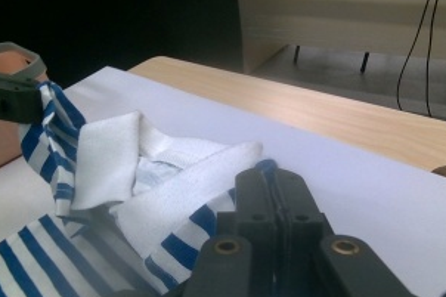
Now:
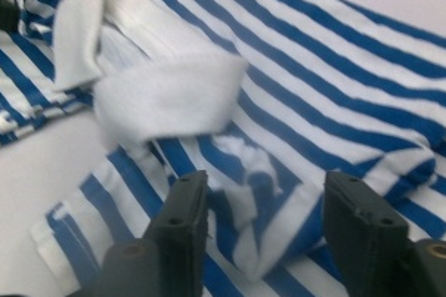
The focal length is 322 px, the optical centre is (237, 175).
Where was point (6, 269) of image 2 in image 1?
out of view
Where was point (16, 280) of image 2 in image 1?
out of view
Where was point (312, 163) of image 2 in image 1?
out of view
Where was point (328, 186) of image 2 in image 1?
on the gripper
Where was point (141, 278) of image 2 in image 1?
on the gripper
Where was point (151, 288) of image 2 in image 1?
on the gripper
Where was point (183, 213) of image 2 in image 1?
on the gripper
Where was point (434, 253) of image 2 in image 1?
on the gripper
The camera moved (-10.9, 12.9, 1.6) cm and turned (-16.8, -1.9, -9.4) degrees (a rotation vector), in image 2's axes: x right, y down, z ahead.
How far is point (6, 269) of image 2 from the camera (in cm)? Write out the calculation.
In image 1: out of view, so can't triangulate
Estimated depth ≈ 13.3 cm
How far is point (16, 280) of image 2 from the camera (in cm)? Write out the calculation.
In image 1: out of view, so can't triangulate
Estimated depth ≈ 13.0 cm
